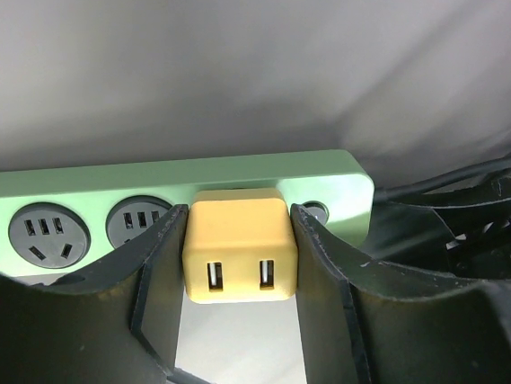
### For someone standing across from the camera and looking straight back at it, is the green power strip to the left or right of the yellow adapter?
left

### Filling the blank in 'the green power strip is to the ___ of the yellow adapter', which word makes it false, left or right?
left

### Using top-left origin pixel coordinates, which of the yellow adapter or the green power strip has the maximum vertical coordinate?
the yellow adapter

